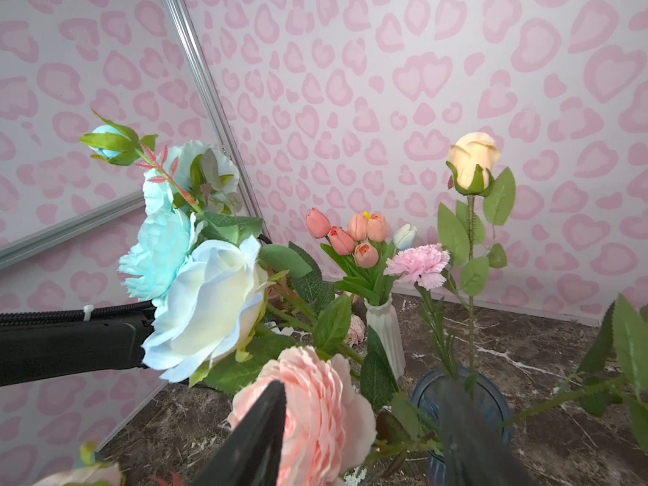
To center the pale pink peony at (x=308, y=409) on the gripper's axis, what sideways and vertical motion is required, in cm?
It's 2.6 cm left and 4.5 cm down.

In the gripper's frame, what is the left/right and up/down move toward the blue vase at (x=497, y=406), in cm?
It's 14.3 cm right and 19.7 cm down in the gripper's frame.

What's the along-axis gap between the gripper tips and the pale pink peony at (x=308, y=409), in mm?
Approx. 25 mm.

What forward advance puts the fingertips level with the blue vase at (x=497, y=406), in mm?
I'd say 129 mm.

